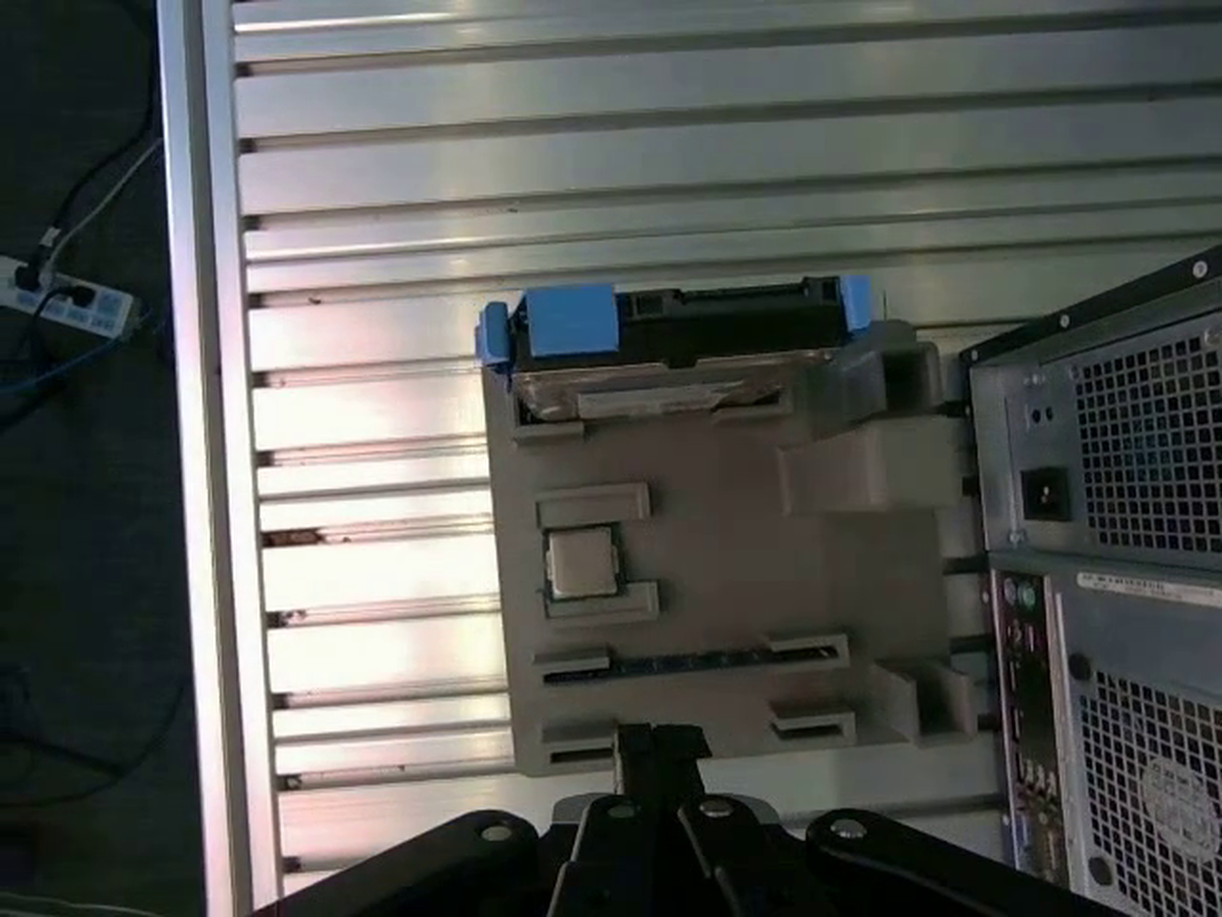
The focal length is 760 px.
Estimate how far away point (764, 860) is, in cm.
9.8
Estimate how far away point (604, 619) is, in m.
0.358
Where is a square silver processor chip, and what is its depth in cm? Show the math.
Pixel: (583, 562)
Opposite edges: (546, 566), (616, 560)
Apparent size = √((616 - 546)² + (566 - 560)²) = 70 px
Actual size ≈ 3.3 cm
Depth = focal length × actual size / apparent size = 760 × 3.3 / 70 = 35.8 cm
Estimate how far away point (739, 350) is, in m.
0.226
